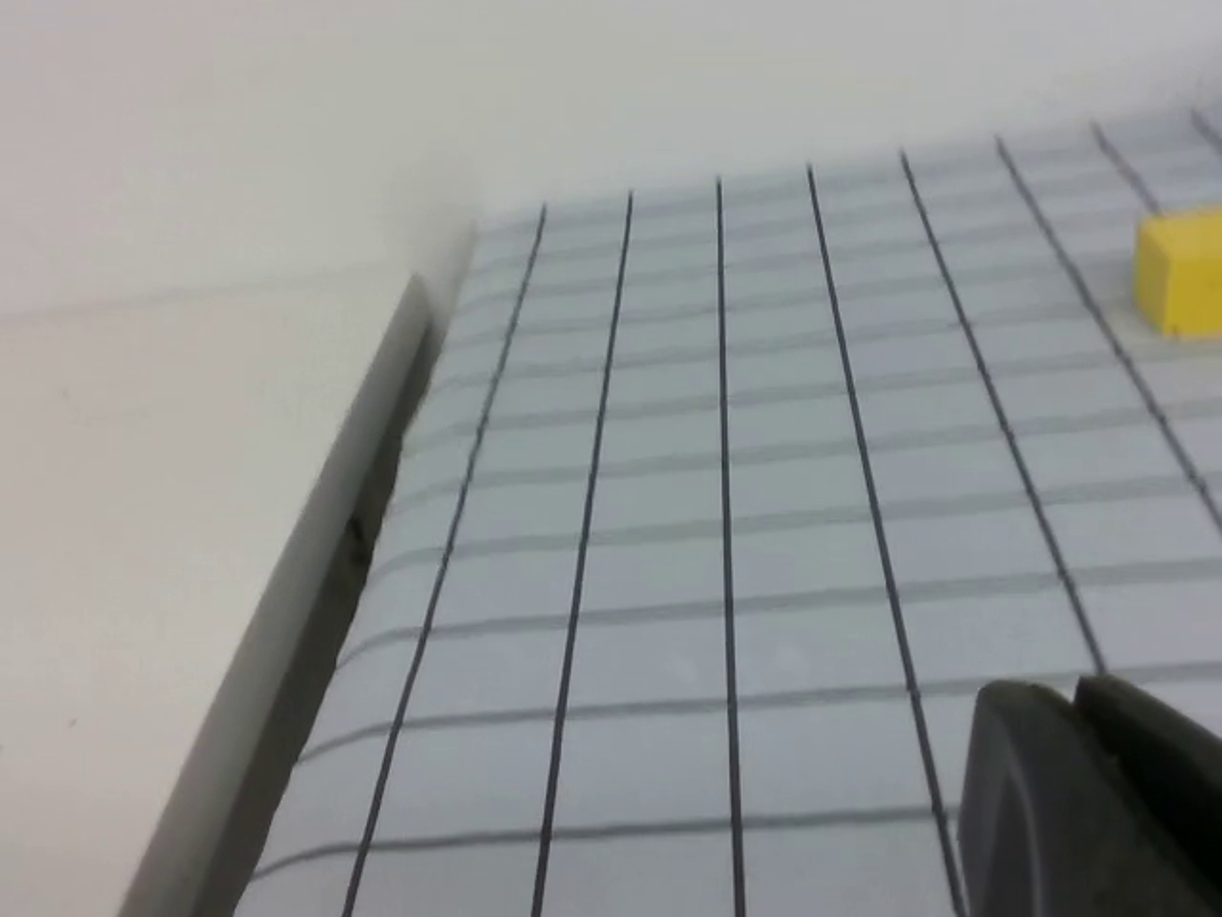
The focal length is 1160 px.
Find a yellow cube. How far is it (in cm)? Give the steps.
Location: (1184, 272)
Edges: (1177, 211), (1177, 337)
Span in pixels = 337 − 211 = 126 px
Physical span ≈ 5.1 cm
Distance = focal length × physical span ÷ span in pixels = 1160 × 5.1 ÷ 126 = 47.0 cm
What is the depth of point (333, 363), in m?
0.60
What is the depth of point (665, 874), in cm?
29.1
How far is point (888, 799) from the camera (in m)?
0.30
